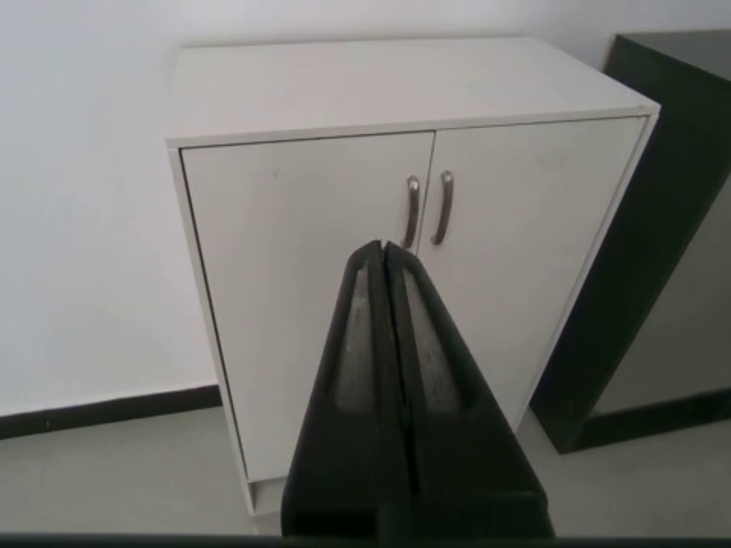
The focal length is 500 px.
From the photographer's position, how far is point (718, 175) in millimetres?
789

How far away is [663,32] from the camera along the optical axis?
88.4 centimetres

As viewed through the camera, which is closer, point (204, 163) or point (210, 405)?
point (204, 163)

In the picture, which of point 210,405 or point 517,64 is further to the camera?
point 210,405

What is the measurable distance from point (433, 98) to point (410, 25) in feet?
0.811

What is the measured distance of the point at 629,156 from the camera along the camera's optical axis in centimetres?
67.8

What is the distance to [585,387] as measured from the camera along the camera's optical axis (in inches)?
45.26

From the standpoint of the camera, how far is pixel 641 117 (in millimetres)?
648

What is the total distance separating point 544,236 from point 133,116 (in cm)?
63.6

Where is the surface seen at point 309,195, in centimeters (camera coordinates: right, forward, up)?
(-6.3, 56.2, 8.9)

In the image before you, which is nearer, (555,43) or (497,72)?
(497,72)

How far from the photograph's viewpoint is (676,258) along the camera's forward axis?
87.7cm

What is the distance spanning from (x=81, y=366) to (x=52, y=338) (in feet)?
0.317

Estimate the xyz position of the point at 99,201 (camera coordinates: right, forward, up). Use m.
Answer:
(-0.439, 0.797, 0.120)

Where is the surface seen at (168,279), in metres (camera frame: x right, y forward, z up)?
(-0.378, 0.933, -0.010)

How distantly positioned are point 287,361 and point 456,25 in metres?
0.591

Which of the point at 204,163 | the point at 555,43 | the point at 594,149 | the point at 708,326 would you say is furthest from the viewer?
the point at 708,326

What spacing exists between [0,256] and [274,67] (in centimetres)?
58.1

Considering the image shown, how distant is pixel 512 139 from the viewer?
600mm

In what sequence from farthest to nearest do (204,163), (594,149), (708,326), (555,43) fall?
(708,326), (555,43), (594,149), (204,163)

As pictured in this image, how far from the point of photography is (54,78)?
66.8cm

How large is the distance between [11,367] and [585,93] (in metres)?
1.138

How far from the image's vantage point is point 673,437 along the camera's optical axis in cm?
131.7
